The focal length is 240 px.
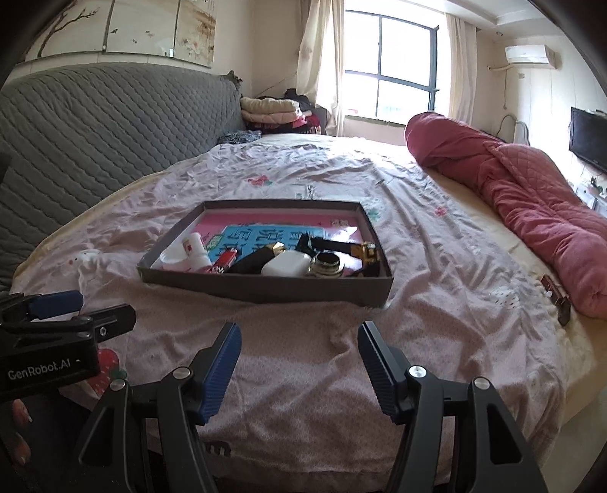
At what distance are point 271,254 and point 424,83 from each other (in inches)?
157.09

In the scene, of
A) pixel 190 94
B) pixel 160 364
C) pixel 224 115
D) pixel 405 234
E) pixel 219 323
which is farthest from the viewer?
pixel 224 115

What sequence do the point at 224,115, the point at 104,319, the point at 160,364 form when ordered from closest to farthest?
the point at 104,319 → the point at 160,364 → the point at 224,115

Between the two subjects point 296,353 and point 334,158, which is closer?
point 296,353

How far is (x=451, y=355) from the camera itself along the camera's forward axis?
171 mm

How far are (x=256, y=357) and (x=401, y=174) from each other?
775 millimetres

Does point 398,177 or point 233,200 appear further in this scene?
point 398,177

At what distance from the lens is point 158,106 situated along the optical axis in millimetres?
783

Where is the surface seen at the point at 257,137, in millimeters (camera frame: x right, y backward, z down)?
(-330, -1559, -801)

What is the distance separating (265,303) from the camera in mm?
246

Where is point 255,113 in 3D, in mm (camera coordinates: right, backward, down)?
(-404, -1758, -1155)

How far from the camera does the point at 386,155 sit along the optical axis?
1.063 metres

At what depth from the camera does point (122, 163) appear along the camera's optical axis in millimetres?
636

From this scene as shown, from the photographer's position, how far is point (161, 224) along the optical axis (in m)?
0.405

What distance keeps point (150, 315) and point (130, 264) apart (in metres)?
0.128

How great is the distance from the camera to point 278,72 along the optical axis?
229.1cm

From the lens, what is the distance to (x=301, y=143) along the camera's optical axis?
135.6 cm

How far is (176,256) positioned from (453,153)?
107.6cm

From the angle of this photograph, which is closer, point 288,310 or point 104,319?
point 104,319

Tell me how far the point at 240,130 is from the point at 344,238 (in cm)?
177.0

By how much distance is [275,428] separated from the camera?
13.2cm

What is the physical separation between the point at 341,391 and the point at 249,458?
0.303 feet

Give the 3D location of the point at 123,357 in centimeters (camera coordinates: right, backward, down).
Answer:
(-18.2, -16.4, 10.7)
